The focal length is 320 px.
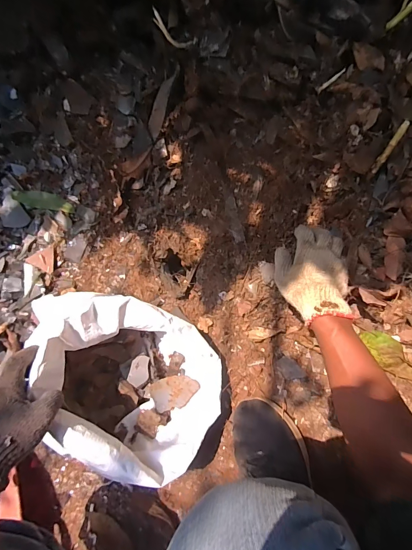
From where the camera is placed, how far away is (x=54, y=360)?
0.445 m

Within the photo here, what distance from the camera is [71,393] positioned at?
58.2 cm

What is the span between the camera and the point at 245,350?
0.580 m

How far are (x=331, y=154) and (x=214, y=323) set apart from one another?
0.364m

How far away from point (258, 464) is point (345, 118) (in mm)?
554

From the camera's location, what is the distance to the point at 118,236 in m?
0.709

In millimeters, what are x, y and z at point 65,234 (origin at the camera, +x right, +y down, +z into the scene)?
(-315, -90, 736)

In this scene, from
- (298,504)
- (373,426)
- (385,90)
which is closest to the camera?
(298,504)

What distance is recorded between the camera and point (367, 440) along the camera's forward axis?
348 millimetres

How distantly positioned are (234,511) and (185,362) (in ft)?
1.320

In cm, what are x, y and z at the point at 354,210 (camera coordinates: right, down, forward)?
(25.8, -11.2, 54.9)

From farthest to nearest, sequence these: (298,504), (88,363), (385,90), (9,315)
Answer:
(9,315) → (88,363) → (385,90) → (298,504)

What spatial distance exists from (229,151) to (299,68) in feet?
0.569

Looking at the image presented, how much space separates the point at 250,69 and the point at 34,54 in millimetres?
479

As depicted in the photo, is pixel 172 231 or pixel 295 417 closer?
pixel 295 417

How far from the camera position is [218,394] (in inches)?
20.89

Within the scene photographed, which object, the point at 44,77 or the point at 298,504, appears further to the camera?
the point at 44,77

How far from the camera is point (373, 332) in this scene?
51.9 centimetres

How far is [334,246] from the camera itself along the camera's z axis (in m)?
0.495

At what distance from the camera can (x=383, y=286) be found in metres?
0.512

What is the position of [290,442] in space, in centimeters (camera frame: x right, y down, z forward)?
(12.8, 25.2, 47.2)

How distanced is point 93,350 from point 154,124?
17.64 inches

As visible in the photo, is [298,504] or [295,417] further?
[295,417]
